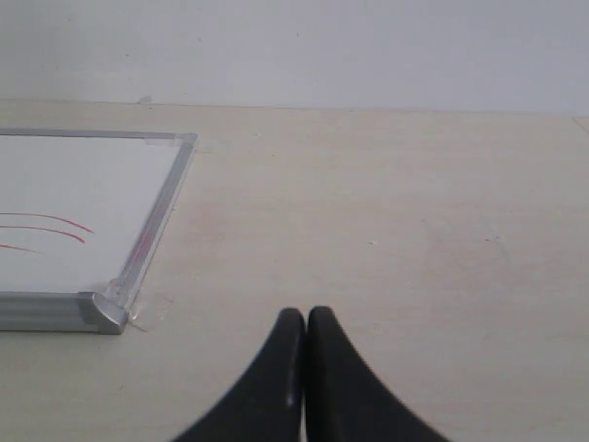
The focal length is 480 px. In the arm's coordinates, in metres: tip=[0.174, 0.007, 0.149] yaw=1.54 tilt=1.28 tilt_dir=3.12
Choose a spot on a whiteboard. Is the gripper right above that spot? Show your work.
Whiteboard: pixel (97, 313)
Spot straight below the gripper: below the picture
Offset right in the picture ~ -0.137 m
Offset up in the picture ~ 0.138 m
Picture right, in the arm's axes = (cos(yaw), sin(yaw)) = (cos(1.54), sin(1.54)) = (0.031, 1.000)
Picture up, in the arm's axes = (-sin(yaw), cos(yaw)) = (-1.000, 0.031)
Move = offset right * picture right + offset up * picture up = -0.137 * (0.031, 1.000) + 0.138 * (-1.000, 0.031) = (-0.142, -0.133) m
Target = tip + move = (0.174, 0.007) + (-0.142, -0.133) = (0.032, -0.126) m
Length of the move = sqrt((-0.142)**2 + (-0.133)**2) = 0.195 m
Lined up (within 0.02 m)? 0.195 >= 0.02, so no
